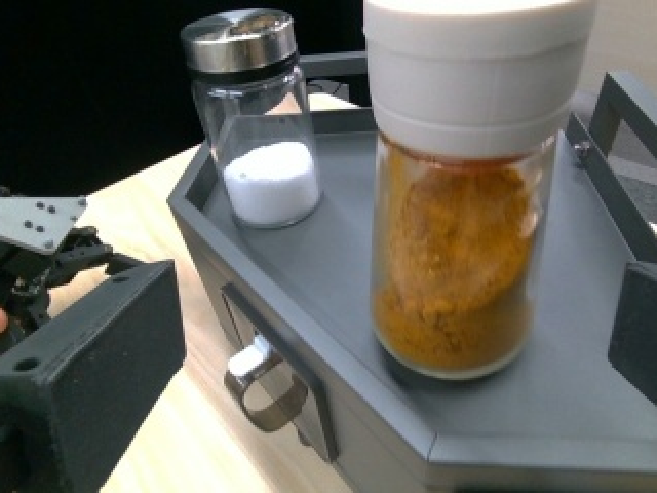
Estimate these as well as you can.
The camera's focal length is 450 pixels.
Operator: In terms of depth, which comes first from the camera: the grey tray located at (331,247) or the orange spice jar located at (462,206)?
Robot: The orange spice jar.
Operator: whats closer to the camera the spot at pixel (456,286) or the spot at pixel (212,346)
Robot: The spot at pixel (456,286).
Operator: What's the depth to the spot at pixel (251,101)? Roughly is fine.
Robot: 22 cm.
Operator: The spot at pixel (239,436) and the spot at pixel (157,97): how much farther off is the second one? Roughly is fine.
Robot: 67 cm.
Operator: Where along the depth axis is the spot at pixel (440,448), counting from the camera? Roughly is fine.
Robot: 14 cm.
